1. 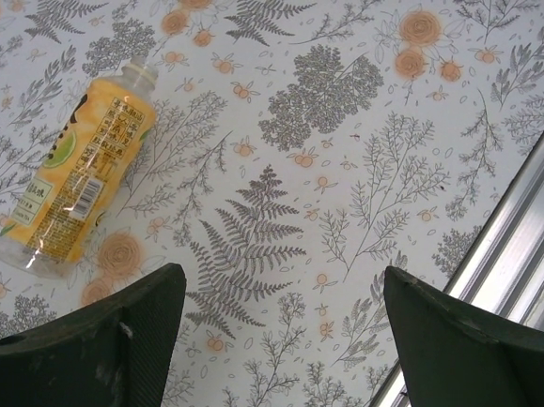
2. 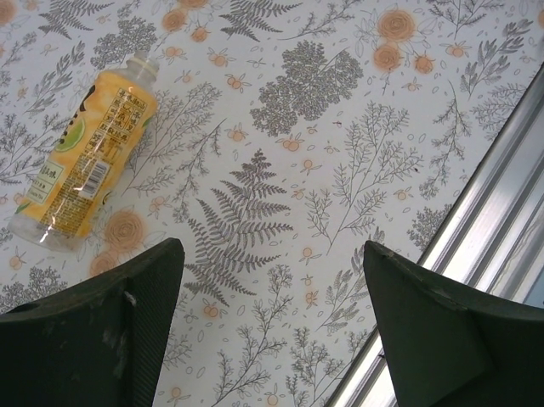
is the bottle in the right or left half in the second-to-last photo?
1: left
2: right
1
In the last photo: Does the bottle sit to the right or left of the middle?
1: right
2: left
2
